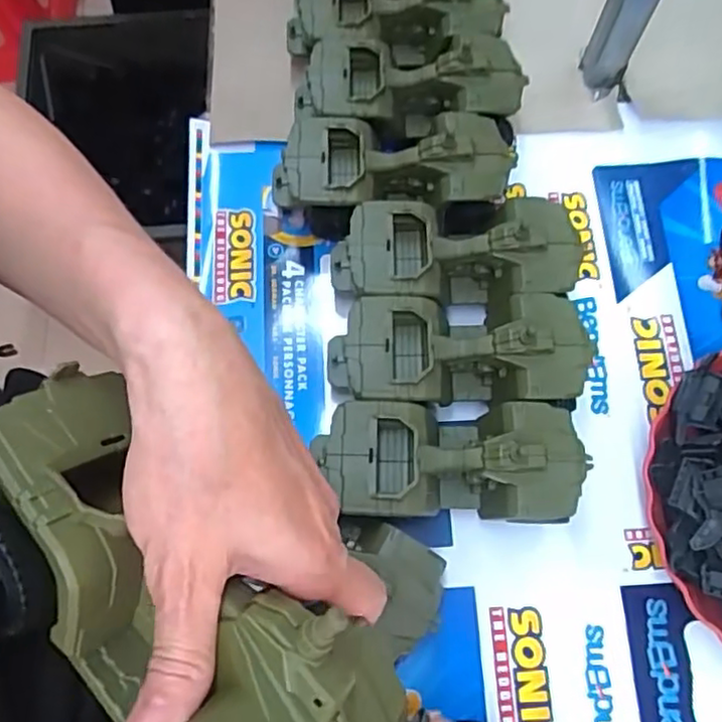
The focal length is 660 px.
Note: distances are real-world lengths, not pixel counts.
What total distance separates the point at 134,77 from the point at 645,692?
1.214 m

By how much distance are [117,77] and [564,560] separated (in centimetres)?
114.3

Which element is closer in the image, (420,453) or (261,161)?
(420,453)

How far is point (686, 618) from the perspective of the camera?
479mm

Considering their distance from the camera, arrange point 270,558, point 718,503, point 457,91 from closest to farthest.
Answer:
point 270,558 < point 718,503 < point 457,91

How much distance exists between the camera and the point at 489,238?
0.492m

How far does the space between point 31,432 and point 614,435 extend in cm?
43.3

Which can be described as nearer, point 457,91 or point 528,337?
point 528,337

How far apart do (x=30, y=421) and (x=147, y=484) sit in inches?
2.12

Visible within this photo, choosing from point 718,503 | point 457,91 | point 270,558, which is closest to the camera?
point 270,558

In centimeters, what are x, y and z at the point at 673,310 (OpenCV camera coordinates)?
(25.9, -4.2, 54.8)

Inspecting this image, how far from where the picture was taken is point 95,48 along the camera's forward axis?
46.44 inches

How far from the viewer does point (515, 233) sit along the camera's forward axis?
1.580ft

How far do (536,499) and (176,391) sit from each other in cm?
31.1

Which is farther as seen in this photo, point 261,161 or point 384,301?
point 261,161

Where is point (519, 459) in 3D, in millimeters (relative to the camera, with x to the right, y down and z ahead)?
(103, 64, 429)

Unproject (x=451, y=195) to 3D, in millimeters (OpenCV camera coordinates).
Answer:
(71, -129, 517)

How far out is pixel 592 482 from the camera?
20.00 inches

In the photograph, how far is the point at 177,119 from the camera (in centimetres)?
122.8

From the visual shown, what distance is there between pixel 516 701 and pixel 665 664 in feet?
0.362

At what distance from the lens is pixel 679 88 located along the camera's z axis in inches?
23.73

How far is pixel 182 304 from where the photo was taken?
8.37 inches

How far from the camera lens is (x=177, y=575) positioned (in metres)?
0.201
